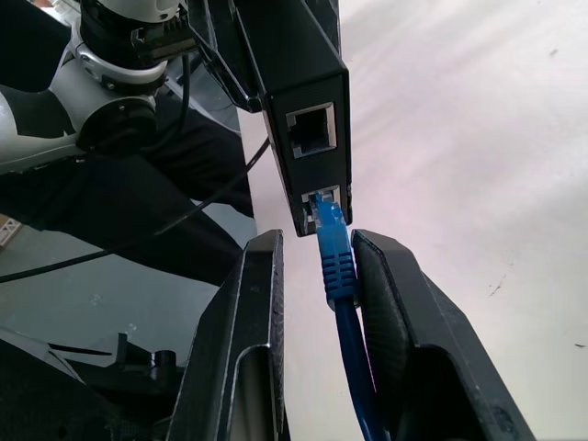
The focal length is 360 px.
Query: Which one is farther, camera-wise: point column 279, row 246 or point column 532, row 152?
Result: point column 532, row 152
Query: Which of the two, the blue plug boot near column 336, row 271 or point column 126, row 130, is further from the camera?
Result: point column 126, row 130
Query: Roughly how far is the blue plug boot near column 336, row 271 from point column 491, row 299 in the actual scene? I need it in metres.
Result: 0.130m
